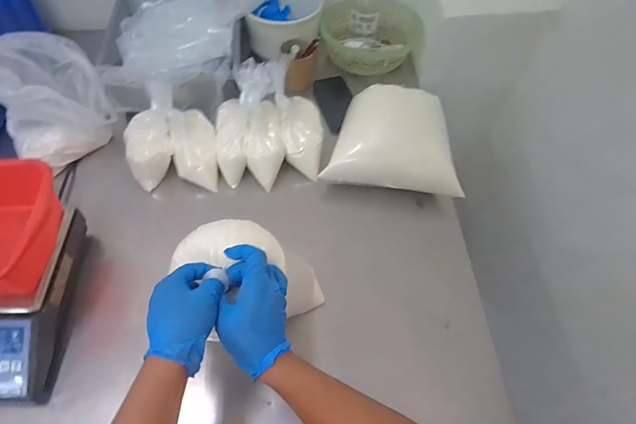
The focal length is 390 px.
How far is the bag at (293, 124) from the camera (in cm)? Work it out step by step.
Endpoints: (287, 53), (311, 180)
Physical size ≈ 25.9 cm
Size in pixels = √((311 - 287)² + (180 - 53)²) = 129 px
Distance = focal length · physical size / size in pixels = 390 · 25.9 / 129 = 78.3 cm
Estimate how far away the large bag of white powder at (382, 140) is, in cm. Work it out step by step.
Endpoints: (318, 176), (457, 176)
Physical size ≈ 27.5 cm
Size in pixels = 457 - 318 = 139 px
Distance = focal length · physical size / size in pixels = 390 · 27.5 / 139 = 77.2 cm
